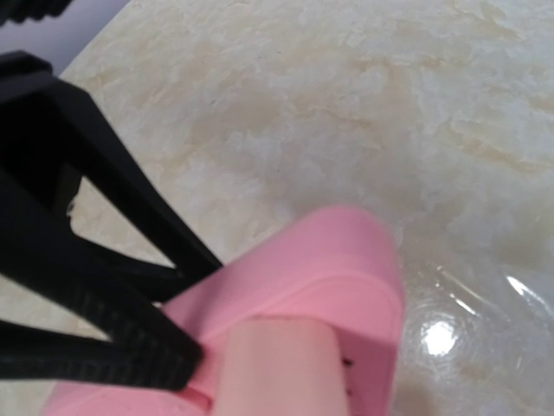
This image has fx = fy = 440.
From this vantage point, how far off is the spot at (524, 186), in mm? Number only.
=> 243
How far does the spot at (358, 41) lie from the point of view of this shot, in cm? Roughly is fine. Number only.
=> 35
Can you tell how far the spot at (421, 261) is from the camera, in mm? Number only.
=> 247
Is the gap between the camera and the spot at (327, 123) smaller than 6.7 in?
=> no
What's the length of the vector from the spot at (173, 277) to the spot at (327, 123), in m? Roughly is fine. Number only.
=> 0.22
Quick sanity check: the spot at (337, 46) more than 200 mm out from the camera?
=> yes
